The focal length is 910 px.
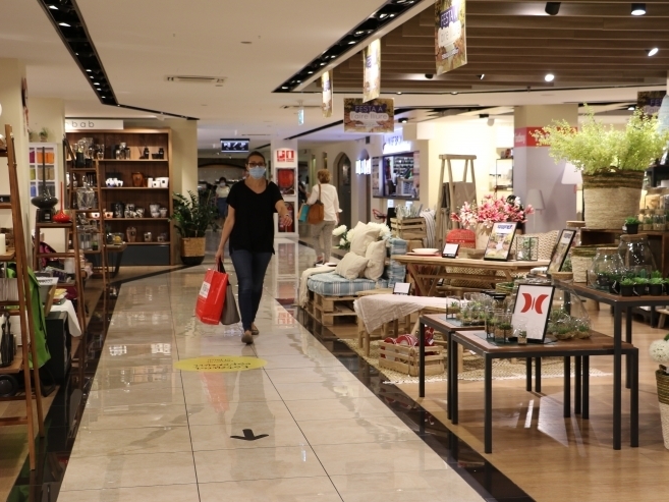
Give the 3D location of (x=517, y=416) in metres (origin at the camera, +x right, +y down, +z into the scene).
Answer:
(1.06, 0.96, 5.23)

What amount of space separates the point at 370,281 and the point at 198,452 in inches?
175

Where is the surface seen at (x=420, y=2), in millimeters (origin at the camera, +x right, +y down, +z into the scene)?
(604, -1755, 6405)

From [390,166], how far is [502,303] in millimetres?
17063

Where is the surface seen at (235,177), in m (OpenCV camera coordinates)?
(-4.52, -3.35, 41.62)

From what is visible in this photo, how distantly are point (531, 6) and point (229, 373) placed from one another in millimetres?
3700

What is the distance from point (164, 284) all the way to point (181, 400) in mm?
7294

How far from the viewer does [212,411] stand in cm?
537

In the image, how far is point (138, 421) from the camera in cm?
518

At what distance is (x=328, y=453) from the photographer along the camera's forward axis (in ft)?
14.8

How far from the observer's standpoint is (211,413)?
5.32 metres

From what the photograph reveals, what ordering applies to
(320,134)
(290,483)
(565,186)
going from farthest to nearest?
(320,134) > (565,186) > (290,483)

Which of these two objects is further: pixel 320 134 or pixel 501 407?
pixel 320 134

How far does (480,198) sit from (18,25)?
12.9 m

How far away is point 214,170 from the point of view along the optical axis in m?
41.3

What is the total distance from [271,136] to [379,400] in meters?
18.7

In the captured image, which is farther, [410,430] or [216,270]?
[216,270]

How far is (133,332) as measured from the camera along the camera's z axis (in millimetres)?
8495

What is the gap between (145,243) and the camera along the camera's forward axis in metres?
16.3

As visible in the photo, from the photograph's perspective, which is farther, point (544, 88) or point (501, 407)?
point (544, 88)

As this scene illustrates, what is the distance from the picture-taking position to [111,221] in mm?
16400

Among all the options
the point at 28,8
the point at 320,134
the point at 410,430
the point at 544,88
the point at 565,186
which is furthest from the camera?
the point at 320,134

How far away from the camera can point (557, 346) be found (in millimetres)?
4513
